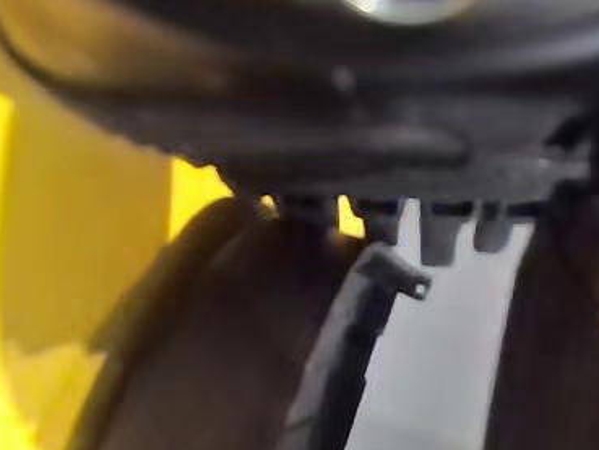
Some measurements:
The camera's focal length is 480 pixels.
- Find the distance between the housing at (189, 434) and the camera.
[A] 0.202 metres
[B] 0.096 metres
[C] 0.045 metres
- B
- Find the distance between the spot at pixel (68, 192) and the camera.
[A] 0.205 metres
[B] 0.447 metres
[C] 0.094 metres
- C
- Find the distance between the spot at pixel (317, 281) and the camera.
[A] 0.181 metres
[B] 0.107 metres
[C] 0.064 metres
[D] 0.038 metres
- B
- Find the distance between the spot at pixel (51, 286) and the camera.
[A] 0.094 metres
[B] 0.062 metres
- A
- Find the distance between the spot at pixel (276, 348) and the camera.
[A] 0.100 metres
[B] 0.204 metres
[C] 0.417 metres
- A
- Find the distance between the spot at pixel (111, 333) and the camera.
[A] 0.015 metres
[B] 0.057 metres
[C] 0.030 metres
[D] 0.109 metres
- D
